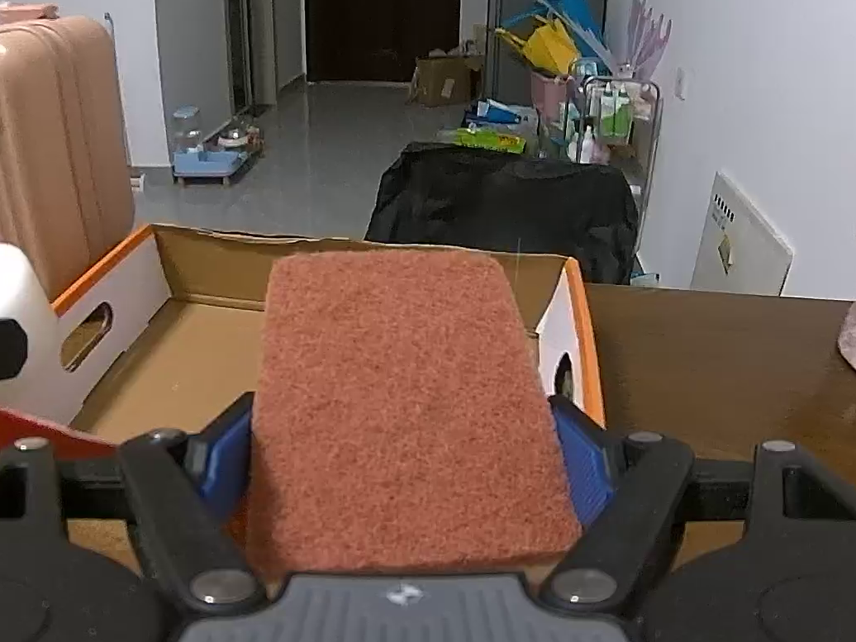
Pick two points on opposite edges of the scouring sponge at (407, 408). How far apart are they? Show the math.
Actual span ≈ 6.3 cm
Edges: (252, 417), (547, 401)
Apparent span = sqrt((547 - 252)^2 + (417 - 401)^2) = 295 px
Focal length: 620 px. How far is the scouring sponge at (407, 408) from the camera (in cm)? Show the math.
Distance = focal length * actual span / apparent span = 620 * 6.3 / 295 = 13.2 cm
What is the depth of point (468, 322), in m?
0.15
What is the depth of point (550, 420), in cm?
12.5
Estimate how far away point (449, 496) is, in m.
0.11
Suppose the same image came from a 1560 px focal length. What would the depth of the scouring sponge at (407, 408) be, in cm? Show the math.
Distance = focal length * actual span / apparent span = 1560 * 6.3 / 295 = 33.3 cm
